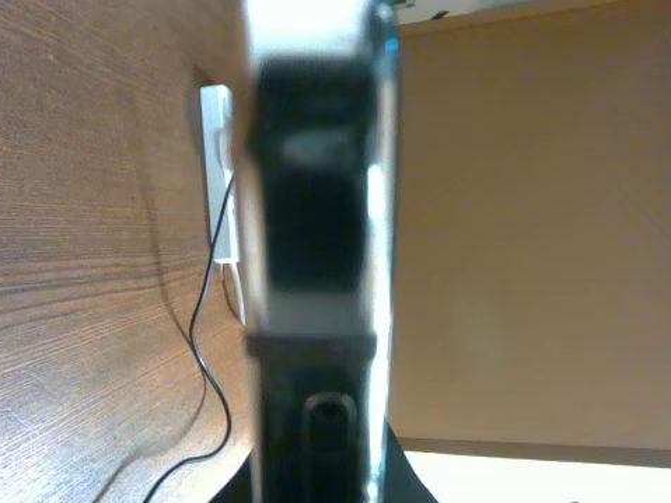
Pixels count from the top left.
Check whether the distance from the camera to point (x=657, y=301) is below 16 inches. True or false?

false

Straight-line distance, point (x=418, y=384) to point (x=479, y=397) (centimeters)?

about 12.1 centimeters

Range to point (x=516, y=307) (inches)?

about 33.8 inches

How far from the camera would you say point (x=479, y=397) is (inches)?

about 35.0 inches

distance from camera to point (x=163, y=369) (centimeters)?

about 41.3 centimeters

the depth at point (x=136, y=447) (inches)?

about 14.5 inches

